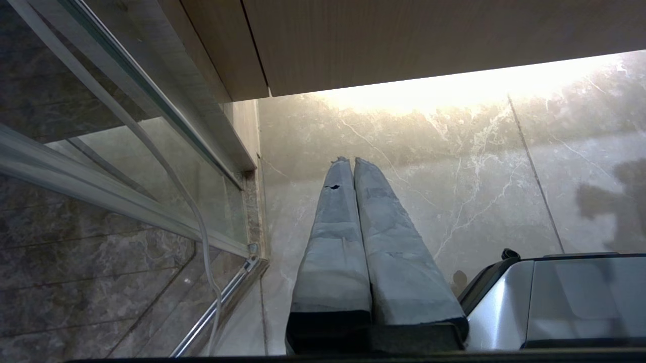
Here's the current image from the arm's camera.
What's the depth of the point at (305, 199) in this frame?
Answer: 695 millimeters.
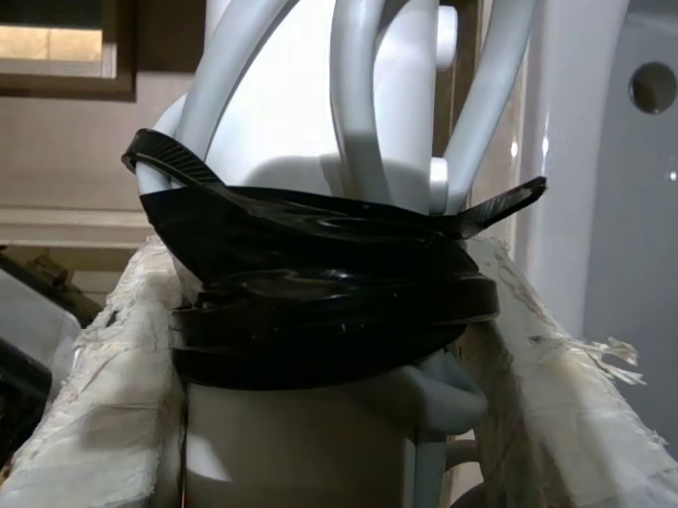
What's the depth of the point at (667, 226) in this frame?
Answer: 1009 millimeters.
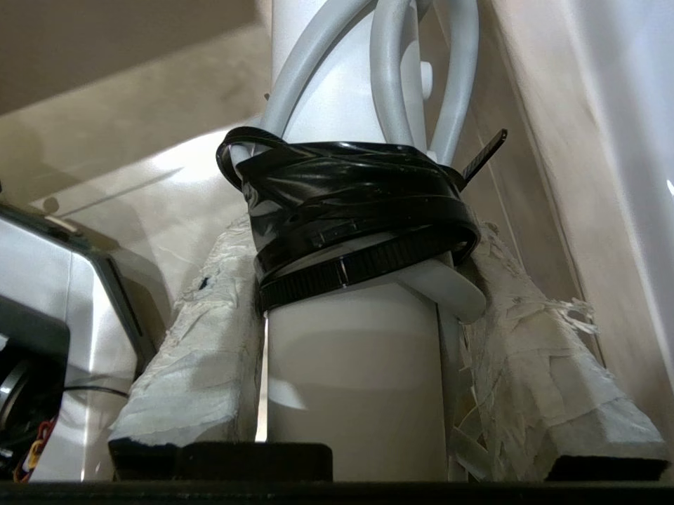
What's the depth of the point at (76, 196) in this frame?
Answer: 719 millimeters.
